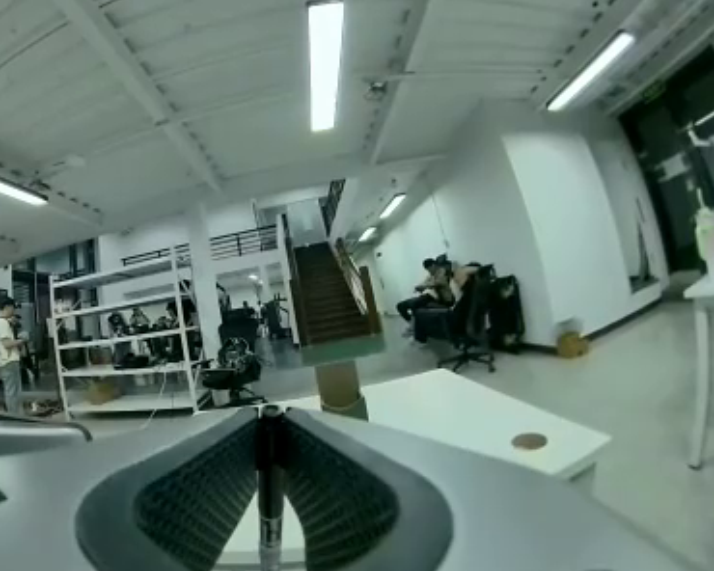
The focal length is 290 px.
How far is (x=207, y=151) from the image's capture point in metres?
2.713

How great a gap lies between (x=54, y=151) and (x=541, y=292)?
5212 millimetres

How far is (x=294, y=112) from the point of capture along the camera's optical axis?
2563mm

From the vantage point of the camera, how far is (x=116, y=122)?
174.4 cm

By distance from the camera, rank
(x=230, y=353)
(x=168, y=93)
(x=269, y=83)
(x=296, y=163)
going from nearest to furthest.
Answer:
(x=168, y=93) < (x=269, y=83) < (x=230, y=353) < (x=296, y=163)

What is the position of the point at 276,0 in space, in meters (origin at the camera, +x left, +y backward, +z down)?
(0.374, -1.328, -1.792)

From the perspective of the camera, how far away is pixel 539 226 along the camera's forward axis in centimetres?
306.6

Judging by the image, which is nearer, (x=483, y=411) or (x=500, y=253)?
(x=483, y=411)

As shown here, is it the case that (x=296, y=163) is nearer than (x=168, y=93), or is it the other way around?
(x=168, y=93)

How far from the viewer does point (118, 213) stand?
311.6cm

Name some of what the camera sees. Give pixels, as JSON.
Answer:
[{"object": "thin dark pen", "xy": [271, 525]}]

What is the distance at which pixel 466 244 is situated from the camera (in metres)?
4.315

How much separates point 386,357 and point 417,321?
0.726 metres

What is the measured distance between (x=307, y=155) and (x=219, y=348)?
2.669 meters

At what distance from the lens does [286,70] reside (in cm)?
197.7

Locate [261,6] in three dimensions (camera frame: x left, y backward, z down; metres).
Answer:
(0.477, -1.330, -1.771)

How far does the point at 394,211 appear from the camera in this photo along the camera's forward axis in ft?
18.070

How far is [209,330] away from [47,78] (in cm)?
302.7
